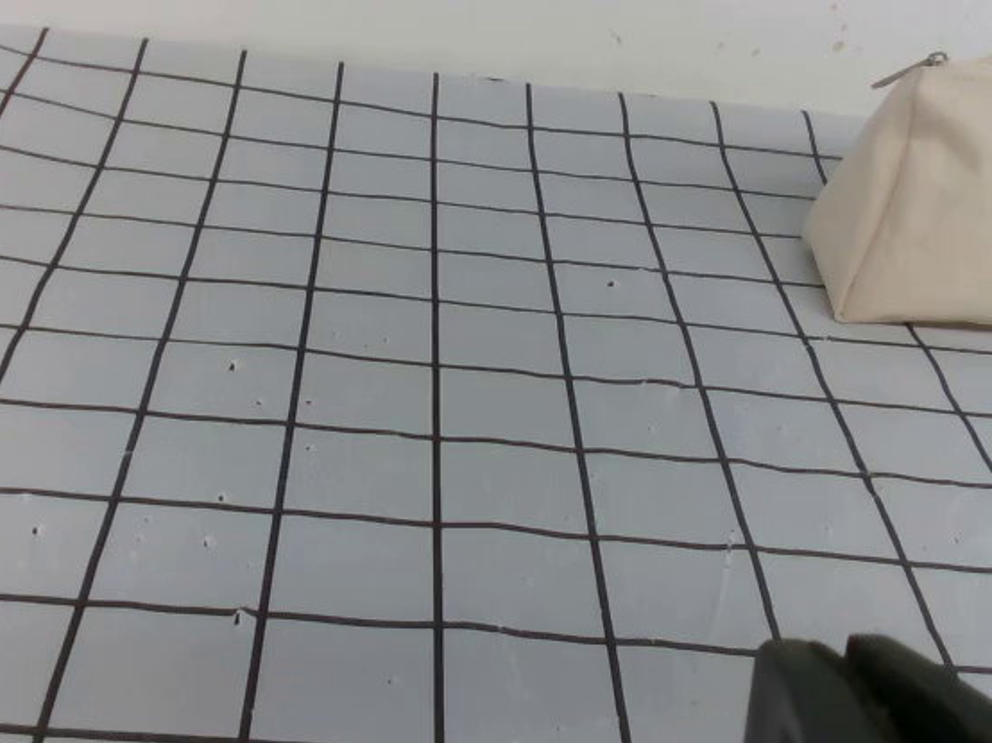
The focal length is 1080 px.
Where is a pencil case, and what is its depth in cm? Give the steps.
Position in the image: (912, 199)
Opposite edges: (897, 83), (897, 323)
Apparent size = 323 − 83 = 240 px
Physical size ≈ 10.9 cm
Distance = focal length × physical size ÷ apparent size = 1080 × 10.9 ÷ 240 = 49.0 cm
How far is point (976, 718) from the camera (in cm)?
9.2
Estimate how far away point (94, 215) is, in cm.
51.3
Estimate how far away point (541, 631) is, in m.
0.36
